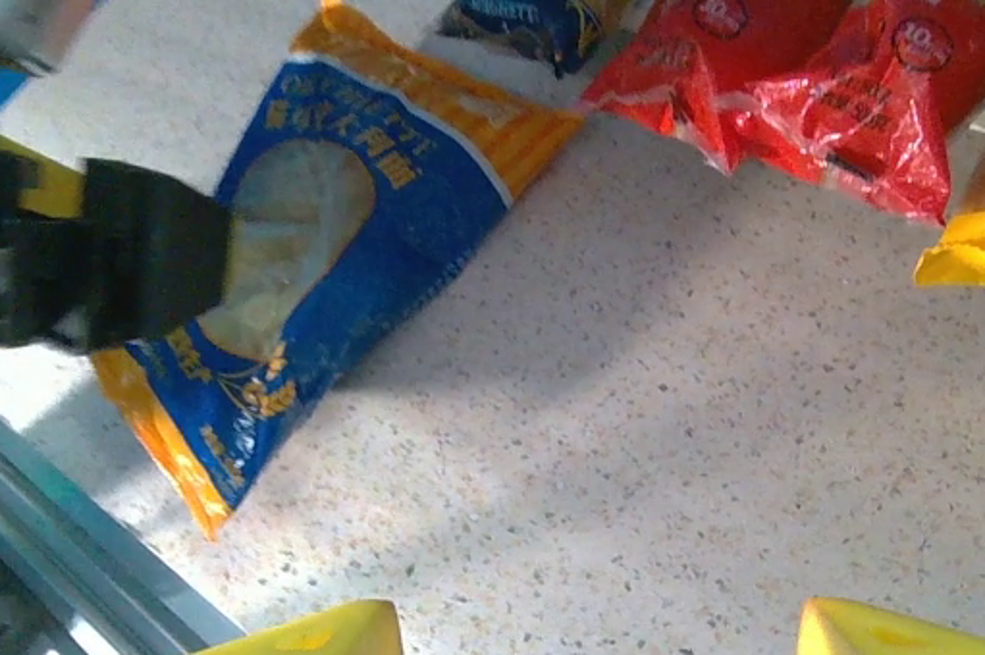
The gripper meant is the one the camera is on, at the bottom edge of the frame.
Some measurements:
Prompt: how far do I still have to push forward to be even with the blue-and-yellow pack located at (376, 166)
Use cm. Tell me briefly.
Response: 28.3 centimetres from the fingertips.

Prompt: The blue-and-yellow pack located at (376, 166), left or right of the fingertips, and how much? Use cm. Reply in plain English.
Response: 10.0 centimetres to the left to line up with the blue-and-yellow pack located at (376, 166).

